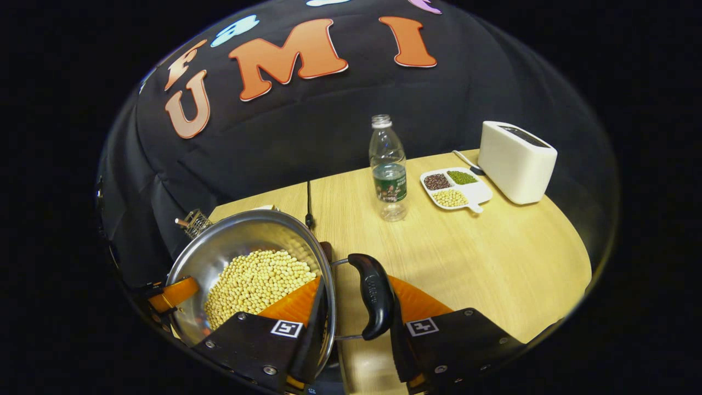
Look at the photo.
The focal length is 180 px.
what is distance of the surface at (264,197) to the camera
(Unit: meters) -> About 0.539 meters from the camera.
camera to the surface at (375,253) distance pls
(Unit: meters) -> Around 0.290 meters.
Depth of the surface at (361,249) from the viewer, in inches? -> That's 12.0 inches.
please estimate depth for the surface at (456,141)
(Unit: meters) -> That's 0.560 meters.
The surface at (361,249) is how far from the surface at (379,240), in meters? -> It's about 0.038 meters.
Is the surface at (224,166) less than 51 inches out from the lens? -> yes
